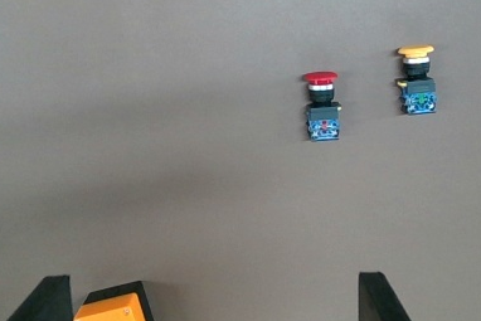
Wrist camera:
### Compute the depth of the red-capped button at (317, 78) in camera coordinates. (Unit: m) Answer in a sentence.
Measured from the camera, the red-capped button at (317, 78) is 0.551 m away.

### Which way is the red-capped button at (317, 78) from the fingertips, left or right, and how far (m)? Answer in a sentence.
Measured sideways from the fingers, the position of the red-capped button at (317, 78) is 0.094 m right.

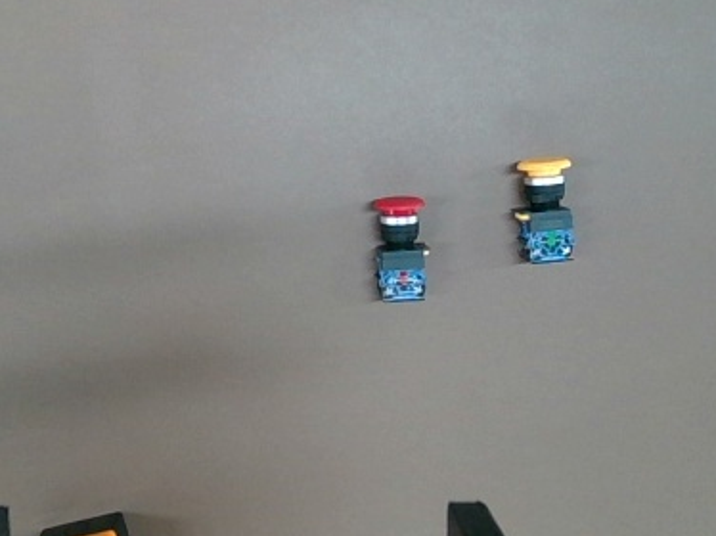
### Compute the depth of the red-capped button at (402, 205) in camera coordinates. (Unit: m) Answer in a sentence.
Measured from the camera, the red-capped button at (402, 205) is 0.549 m away.

### Which way is the red-capped button at (402, 205) from the fingertips, left or right, and how far (m)? Answer in a sentence.
Measured sideways from the fingers, the position of the red-capped button at (402, 205) is 0.107 m right.

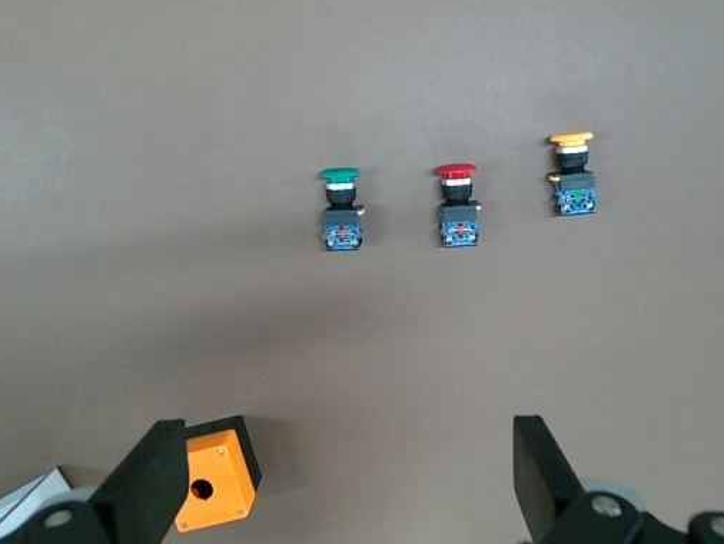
### Compute the depth of the red-capped button at (448, 172) in camera coordinates. (Unit: m) Answer in a sentence.
Measured from the camera, the red-capped button at (448, 172) is 0.519 m away.

### Which way is the red-capped button at (448, 172) from the fingertips, left or right, and how far (m)? Answer in a sentence.
Measured sideways from the fingers, the position of the red-capped button at (448, 172) is 0.072 m right.

